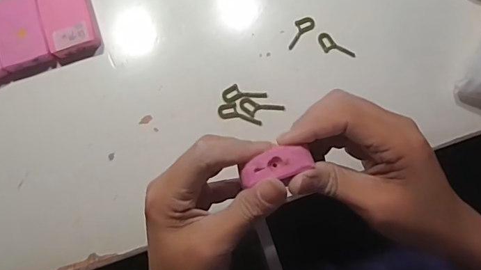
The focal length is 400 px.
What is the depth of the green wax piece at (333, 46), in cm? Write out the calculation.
Edges: (320, 33), (354, 58)
True size ~ 4.0 cm
Apparent size = sqrt((354 - 320)**2 + (58 - 33)**2) = 42 px
Distance = focal length * true size / apparent size = 400 * 4.0 / 42 = 38.1 cm
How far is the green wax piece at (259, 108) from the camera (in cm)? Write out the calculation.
Edges: (240, 100), (285, 110)
True size ~ 4.2 cm
Apparent size = sqrt((285 - 240)**2 + (110 - 100)**2) = 46 px
Distance = focal length * true size / apparent size = 400 * 4.2 / 46 = 36.5 cm
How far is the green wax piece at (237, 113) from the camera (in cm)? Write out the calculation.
Edges: (217, 114), (261, 122)
True size ~ 4.1 cm
Apparent size = sqrt((261 - 217)**2 + (122 - 114)**2) = 45 px
Distance = focal length * true size / apparent size = 400 * 4.1 / 45 = 36.4 cm
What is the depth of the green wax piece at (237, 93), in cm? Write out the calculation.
Edges: (221, 98), (267, 93)
True size ~ 4.2 cm
Apparent size = sqrt((267 - 221)**2 + (98 - 93)**2) = 46 px
Distance = focal length * true size / apparent size = 400 * 4.2 / 46 = 36.5 cm
